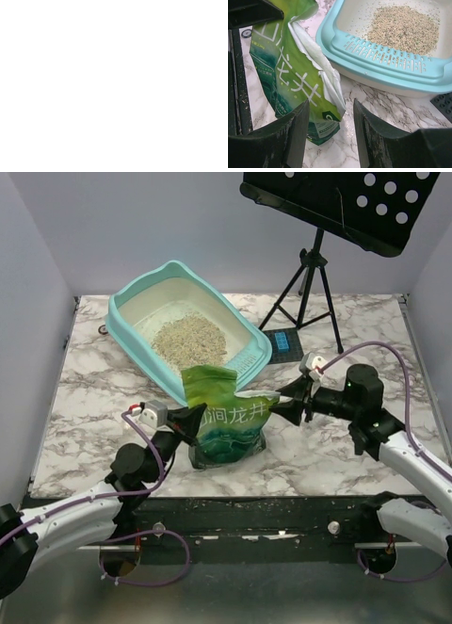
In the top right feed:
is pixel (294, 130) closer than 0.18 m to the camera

Yes

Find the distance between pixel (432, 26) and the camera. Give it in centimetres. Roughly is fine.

47 cm

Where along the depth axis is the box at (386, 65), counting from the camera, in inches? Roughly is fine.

11 in

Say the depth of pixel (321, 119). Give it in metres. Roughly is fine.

0.17 m

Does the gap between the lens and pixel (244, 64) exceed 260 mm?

Yes

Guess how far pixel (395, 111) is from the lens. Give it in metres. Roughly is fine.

0.35 m

